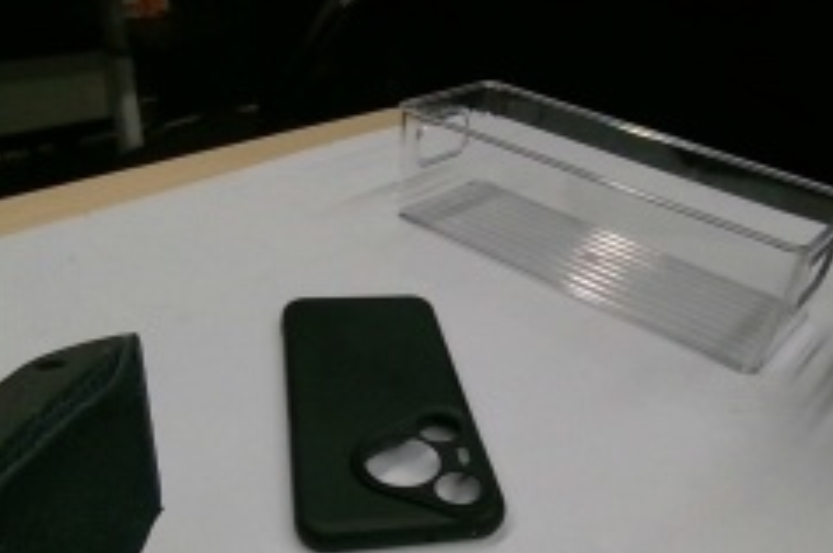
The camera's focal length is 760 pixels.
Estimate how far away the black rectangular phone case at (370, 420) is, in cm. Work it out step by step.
Physical size ≈ 7.4 cm
Opposite edges: (291, 427), (469, 413)
Size in pixels = √((469 − 291)² + (427 − 413)²) = 179 px
Distance from the camera = focal length × physical size ÷ size in pixels = 760 × 7.4 ÷ 179 = 31.4 cm
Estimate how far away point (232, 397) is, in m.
0.335
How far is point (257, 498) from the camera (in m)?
0.287
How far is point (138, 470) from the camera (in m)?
0.080
